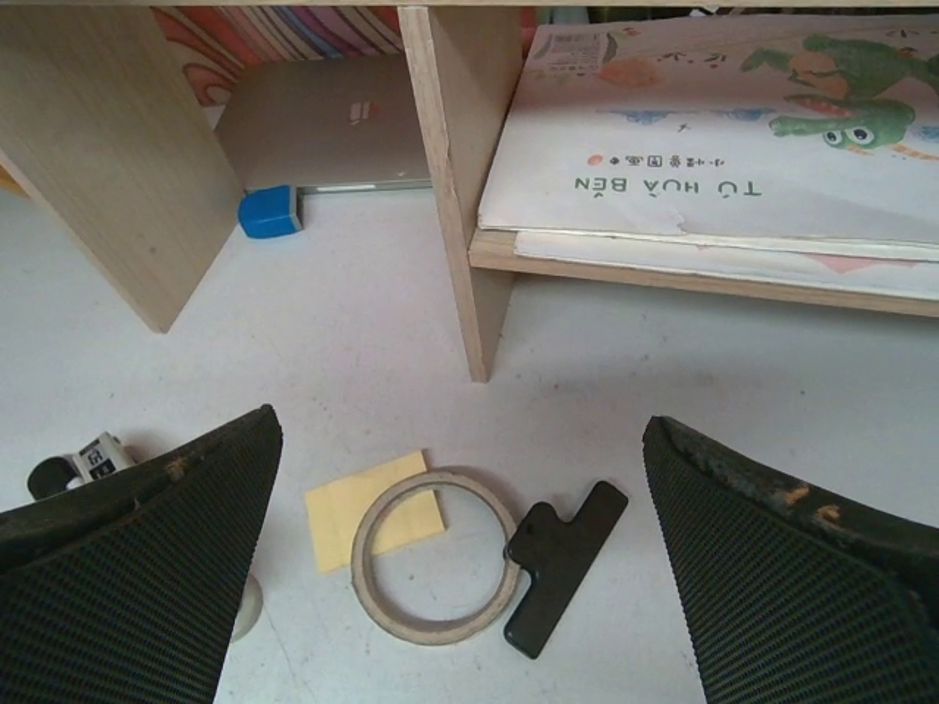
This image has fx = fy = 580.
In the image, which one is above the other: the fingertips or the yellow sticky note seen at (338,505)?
In the image, the fingertips are above the yellow sticky note seen at (338,505).
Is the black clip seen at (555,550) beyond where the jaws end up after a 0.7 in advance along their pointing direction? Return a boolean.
True
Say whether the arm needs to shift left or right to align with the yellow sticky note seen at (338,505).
Left!
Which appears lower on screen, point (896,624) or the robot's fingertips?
In the image, point (896,624) appears lower than the robot's fingertips.
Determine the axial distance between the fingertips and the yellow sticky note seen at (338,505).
7.1 cm along the approach axis.
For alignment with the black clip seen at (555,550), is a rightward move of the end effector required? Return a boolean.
True
